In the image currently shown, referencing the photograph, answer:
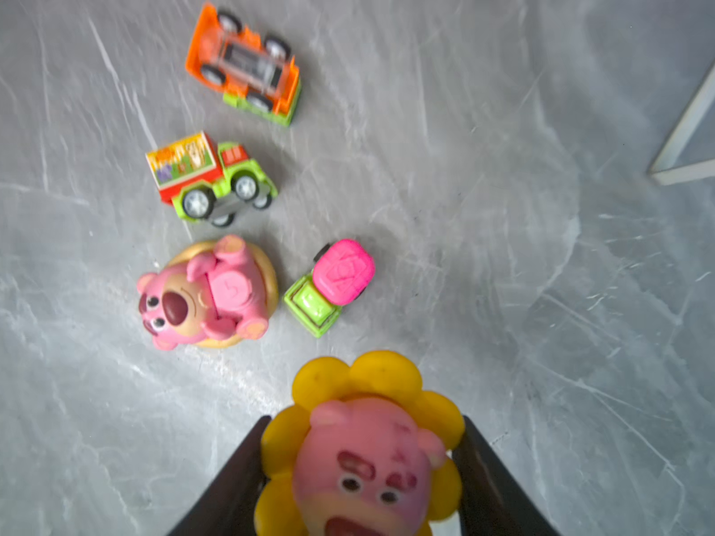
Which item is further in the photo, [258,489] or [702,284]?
[702,284]

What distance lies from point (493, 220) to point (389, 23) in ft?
0.419

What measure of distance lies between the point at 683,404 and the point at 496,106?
0.233 metres

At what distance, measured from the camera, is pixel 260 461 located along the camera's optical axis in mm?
79

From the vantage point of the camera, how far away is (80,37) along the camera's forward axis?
0.522 feet

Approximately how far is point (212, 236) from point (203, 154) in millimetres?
45

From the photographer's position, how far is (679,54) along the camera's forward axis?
0.636 ft

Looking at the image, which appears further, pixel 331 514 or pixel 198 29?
pixel 198 29

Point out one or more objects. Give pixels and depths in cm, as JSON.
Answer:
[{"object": "sunflower bear", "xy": [364, 463], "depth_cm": 7.0}]

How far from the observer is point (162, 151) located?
14.2cm

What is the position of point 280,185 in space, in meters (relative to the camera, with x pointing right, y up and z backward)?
(-0.044, 0.045, -0.174)

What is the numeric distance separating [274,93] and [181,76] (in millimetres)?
62

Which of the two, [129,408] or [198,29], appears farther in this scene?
[129,408]

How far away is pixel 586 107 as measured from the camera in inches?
7.44

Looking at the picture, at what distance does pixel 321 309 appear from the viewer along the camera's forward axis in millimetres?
150

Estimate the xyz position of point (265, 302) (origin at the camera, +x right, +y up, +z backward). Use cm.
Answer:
(-4.7, -1.6, -15.6)

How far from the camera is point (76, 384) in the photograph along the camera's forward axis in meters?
0.169

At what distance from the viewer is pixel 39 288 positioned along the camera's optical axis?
6.48 inches
